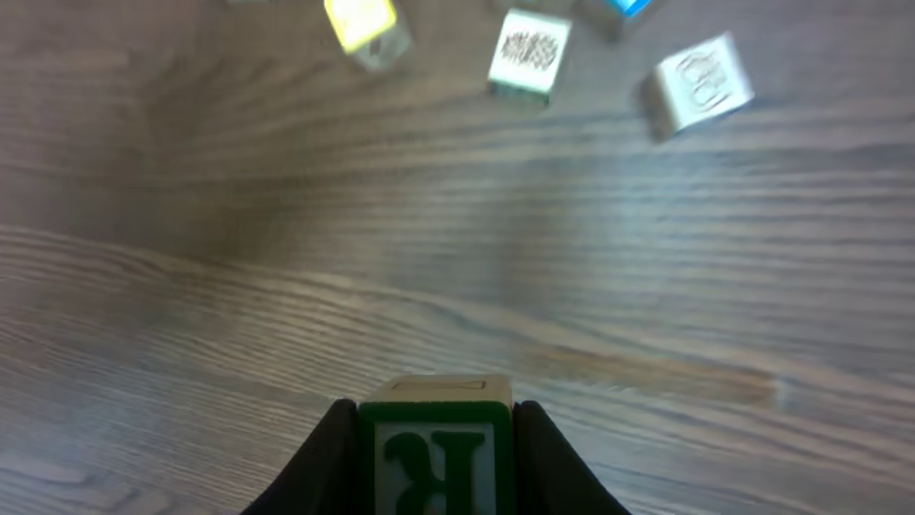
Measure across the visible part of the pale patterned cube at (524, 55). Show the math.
Actual size ≈ 3.0 cm
Edge pixels: (495, 48), (560, 64)
Size in the image = √((560 - 495)² + (64 - 48)²) = 67 px
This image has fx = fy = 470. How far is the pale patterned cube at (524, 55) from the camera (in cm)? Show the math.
Distance = focal length · actual size / size in the image = 470 · 3.0 / 67 = 21.0 cm
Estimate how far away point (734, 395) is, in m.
0.224
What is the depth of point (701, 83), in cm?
19.2
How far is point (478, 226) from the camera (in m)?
0.247
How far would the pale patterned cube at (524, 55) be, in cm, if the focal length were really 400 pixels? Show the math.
Distance = focal length · actual size / size in the image = 400 · 3.0 / 67 = 17.9 cm
